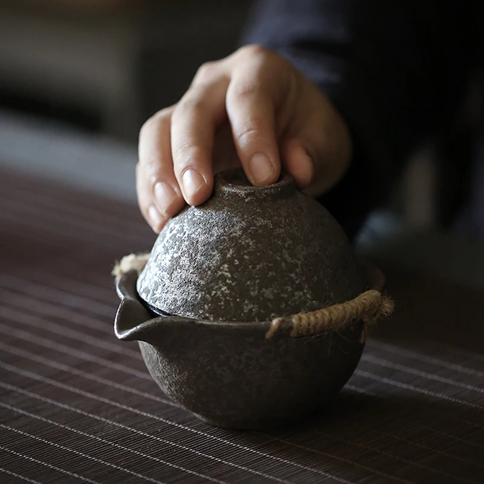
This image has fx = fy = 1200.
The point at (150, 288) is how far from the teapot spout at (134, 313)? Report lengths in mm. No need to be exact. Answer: 15 millimeters.
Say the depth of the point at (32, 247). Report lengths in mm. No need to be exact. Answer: 700 millimeters.
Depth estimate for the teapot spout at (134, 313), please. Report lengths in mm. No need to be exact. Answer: 473 millimeters.
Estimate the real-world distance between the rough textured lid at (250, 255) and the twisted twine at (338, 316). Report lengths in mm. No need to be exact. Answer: 41 millimeters.
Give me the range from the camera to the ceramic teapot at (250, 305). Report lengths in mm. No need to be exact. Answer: 459 millimeters.
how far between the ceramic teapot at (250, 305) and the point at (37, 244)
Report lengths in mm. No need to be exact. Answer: 275 millimeters.
